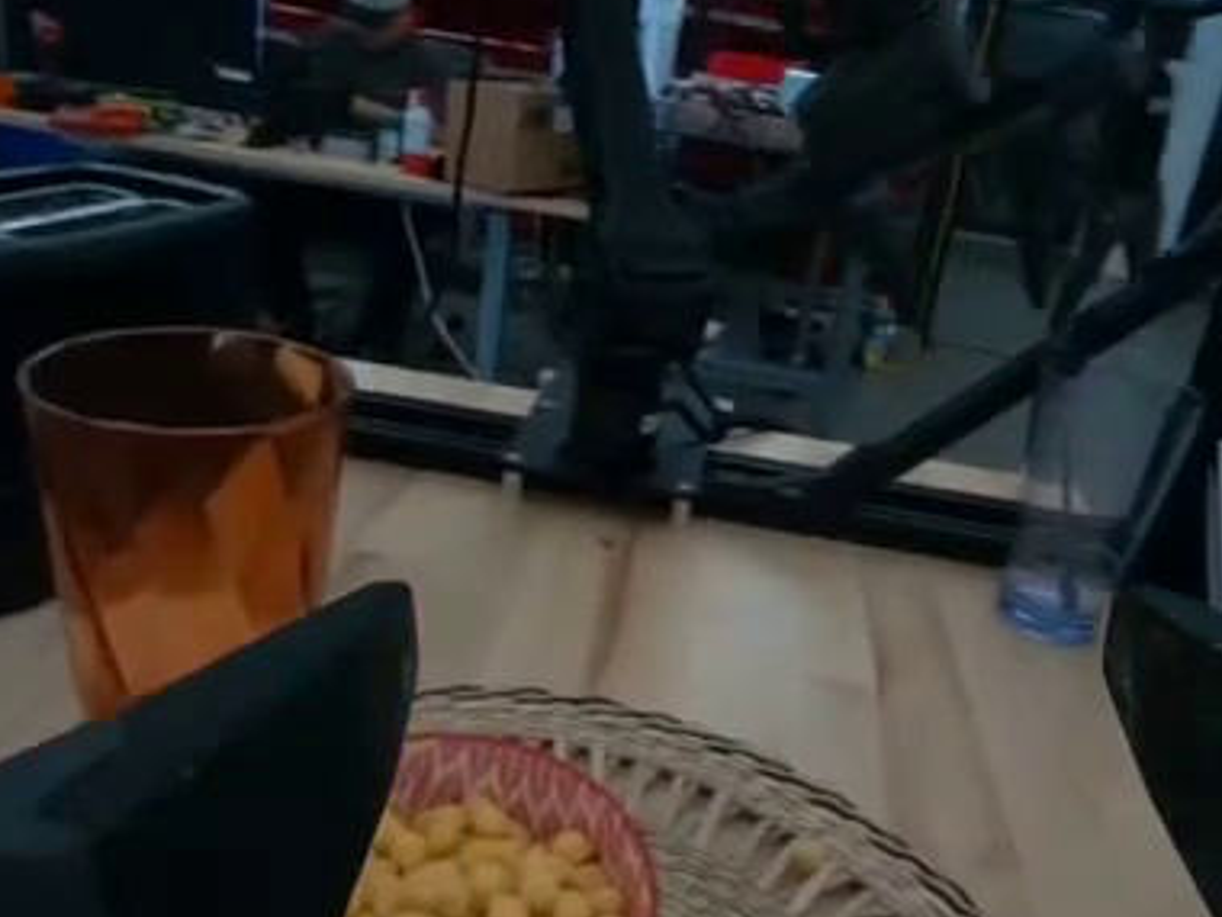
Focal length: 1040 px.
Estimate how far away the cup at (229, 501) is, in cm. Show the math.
Real size ≈ 8.2 cm
Edge pixels: (45, 535), (339, 481)
Size in pixels = √((339 - 45)² + (535 - 481)²) = 299 px
Depth = focal length × real size / size in pixels = 1040 × 8.2 / 299 = 28.5 cm
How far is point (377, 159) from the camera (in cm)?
272.9
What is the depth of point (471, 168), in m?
2.508
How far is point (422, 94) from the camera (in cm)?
268.7
